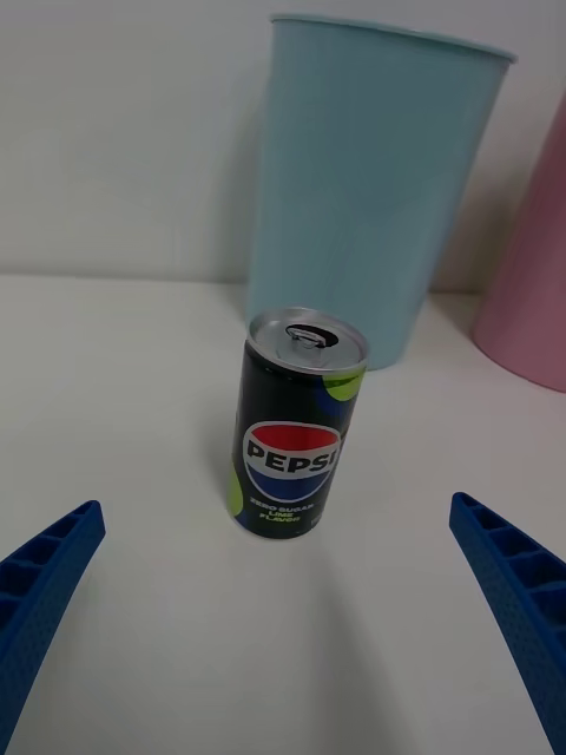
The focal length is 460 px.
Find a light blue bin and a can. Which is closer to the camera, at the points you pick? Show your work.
Light blue bin: at (364, 163), depth ~ 28.9 cm
Can: at (300, 386), depth ~ 17.9 cm
Compare the depths: 17.9 < 28.9
Closer to the camera: can
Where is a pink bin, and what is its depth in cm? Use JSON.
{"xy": [524, 321], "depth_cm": 40.2}
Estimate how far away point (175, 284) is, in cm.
47.3
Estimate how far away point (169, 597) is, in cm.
19.8
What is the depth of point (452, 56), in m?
0.26
